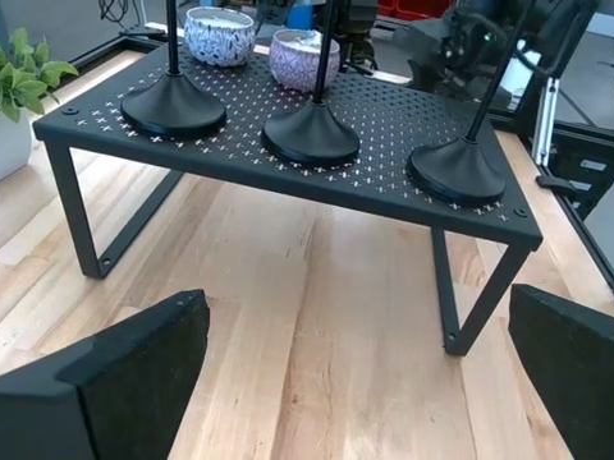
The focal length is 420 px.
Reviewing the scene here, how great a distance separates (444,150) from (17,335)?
12.69 inches

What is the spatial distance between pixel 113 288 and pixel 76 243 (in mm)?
46

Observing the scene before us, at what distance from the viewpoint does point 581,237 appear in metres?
0.517

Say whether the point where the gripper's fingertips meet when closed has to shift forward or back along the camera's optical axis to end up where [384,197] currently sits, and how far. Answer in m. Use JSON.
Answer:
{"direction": "forward", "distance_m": 0.147}

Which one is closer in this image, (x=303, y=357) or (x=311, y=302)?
(x=303, y=357)

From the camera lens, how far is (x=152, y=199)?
1.409 ft

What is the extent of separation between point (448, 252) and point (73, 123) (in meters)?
0.363

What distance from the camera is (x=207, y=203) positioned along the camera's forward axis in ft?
1.454

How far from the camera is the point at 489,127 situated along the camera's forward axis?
383mm

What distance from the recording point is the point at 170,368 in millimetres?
85

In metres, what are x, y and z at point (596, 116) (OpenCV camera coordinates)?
(2.200, -0.860, 3.026)

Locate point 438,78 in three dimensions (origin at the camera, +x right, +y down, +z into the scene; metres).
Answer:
(0.168, -0.194, 0.522)

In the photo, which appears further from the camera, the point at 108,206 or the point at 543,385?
the point at 108,206

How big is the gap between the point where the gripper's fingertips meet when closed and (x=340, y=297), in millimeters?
266

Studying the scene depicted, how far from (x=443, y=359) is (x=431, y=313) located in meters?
0.049

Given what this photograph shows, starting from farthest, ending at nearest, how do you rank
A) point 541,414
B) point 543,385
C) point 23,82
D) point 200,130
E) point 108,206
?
1. point 108,206
2. point 23,82
3. point 541,414
4. point 200,130
5. point 543,385

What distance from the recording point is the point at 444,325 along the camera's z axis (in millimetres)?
360

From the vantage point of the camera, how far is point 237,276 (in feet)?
1.215

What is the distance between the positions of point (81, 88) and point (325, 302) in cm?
48.3

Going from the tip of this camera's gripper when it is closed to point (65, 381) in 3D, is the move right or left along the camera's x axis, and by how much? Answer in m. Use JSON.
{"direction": "left", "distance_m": 0.050}

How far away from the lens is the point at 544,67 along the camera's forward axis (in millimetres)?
674

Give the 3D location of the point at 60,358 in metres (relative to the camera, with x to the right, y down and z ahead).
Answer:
(-0.040, 0.021, 0.068)

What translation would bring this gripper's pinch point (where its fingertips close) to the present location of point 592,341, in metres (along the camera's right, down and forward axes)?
(0.039, 0.001, -0.034)

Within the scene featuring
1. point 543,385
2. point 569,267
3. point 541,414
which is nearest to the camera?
point 543,385

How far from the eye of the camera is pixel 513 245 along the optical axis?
260 mm

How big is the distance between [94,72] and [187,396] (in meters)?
0.683

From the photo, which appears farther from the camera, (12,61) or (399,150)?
(12,61)
